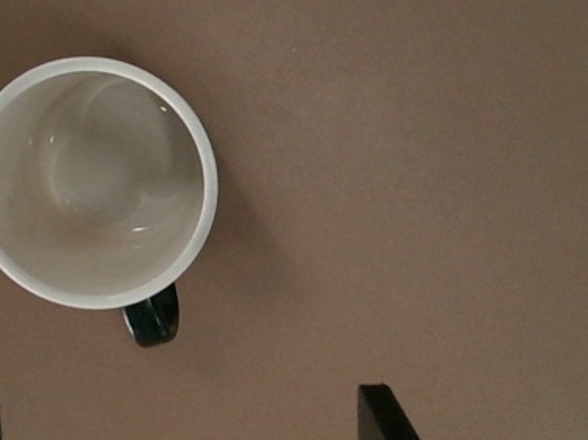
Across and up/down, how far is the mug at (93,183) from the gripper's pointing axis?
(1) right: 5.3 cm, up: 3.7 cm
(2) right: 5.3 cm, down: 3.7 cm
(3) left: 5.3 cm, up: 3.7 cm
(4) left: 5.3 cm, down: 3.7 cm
3
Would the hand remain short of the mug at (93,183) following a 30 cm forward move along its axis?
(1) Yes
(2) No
2
